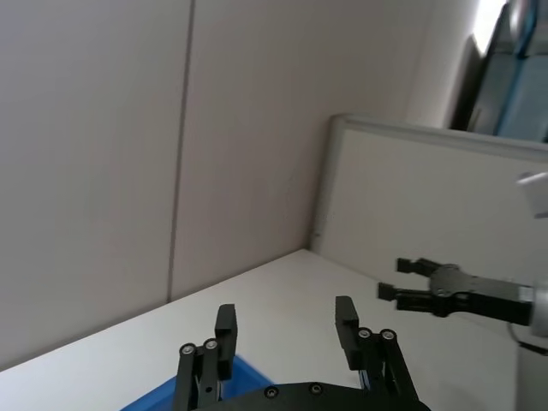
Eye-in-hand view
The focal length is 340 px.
- How far back from the lens is the point at <460, 118> (inches)? Leave out the unit.
= 73.2
- ok so the point at <29, 144> and the point at <529, 384>, which one is further away from the camera in this shot
= point at <529, 384>
- Could you estimate how far the point at <63, 70> is from the camera (inches)? Leave out the unit.
= 14.2
- For the log: distance between the point at <529, 384> and the point at <328, 265> (inches)? Leave out the unit.
= 17.3
- Give me the range from the camera to the point at <104, 38>. Give it in inches. Leave out the unit.
= 15.1
- Range to the point at <328, 265> (inches)? Leave out the unit.
= 32.5
- Tell me how far into the scene the point at <235, 77> sits, measured from the camera. Give it in inches. Leave out the unit.
= 21.8
